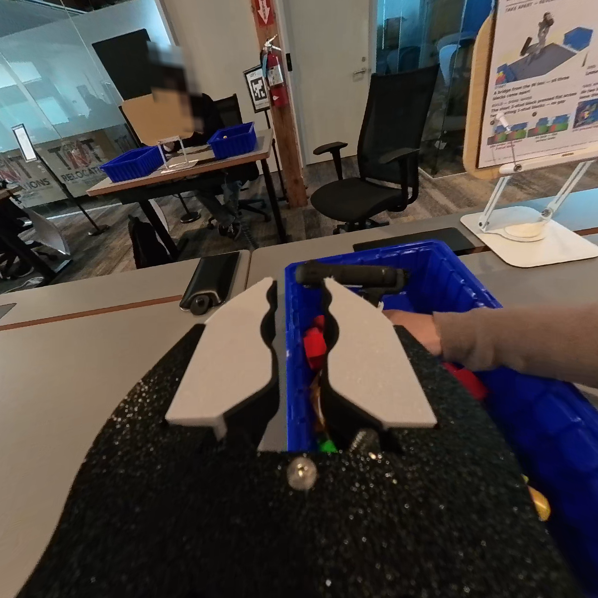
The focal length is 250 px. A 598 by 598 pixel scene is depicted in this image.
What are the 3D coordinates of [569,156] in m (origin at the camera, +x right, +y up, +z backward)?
(0.456, 0.241, -0.424)

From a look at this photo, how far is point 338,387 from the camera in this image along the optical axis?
7.2 centimetres

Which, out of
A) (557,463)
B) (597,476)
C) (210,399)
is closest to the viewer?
(210,399)

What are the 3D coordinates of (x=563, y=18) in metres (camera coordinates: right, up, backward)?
(0.381, 0.403, -0.361)

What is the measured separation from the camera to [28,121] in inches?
124.58

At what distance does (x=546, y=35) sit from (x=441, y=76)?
3.264 metres

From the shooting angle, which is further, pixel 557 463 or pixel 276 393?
pixel 557 463

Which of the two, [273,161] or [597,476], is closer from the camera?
[597,476]

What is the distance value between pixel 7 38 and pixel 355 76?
3817mm

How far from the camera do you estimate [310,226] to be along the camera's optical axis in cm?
232.5

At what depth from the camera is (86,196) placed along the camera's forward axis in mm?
4048

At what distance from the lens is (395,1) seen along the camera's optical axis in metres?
2.631

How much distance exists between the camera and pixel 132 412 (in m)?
0.064

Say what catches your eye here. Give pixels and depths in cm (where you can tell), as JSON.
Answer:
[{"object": "blue bin", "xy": [453, 275], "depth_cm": 37.7}, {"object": "red block", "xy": [314, 346], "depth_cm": 36.2}, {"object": "white stand", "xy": [530, 239], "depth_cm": 52.8}, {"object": "office chair", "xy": [372, 181]}, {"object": "grey table", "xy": [97, 356], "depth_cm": 51.1}]

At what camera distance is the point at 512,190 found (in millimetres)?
2156

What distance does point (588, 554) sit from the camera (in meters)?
0.218

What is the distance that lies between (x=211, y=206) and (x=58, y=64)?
275.6 centimetres

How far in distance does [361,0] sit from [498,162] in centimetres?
359.8
